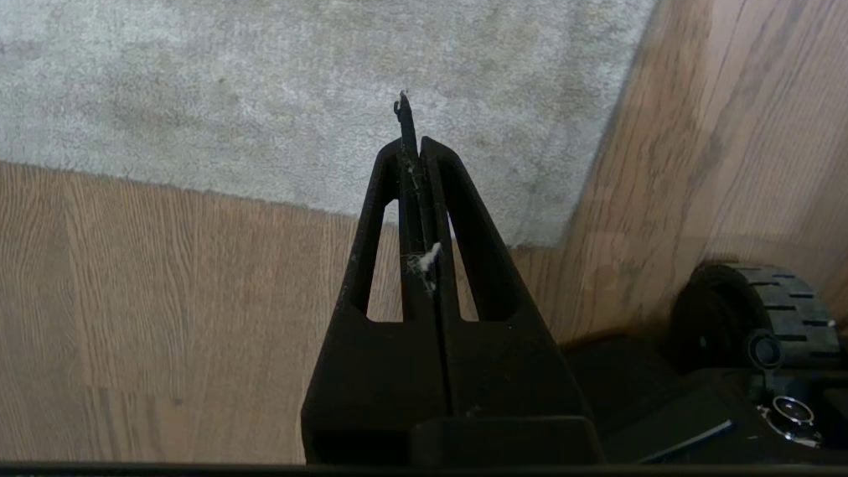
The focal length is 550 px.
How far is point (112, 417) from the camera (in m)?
0.670
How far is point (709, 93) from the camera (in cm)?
47.1
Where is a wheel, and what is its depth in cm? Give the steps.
Position in the image: (740, 298)
Edge pixels: (671, 316), (828, 315)
Apparent span = sqrt((828 - 671)^2 + (316 - 315)^2) = 157 px
Physical span: about 13.9 cm
Distance from the camera = focal length * physical span / apparent span = 550 * 13.9 / 157 = 48.7 cm
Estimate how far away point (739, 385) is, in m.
0.375
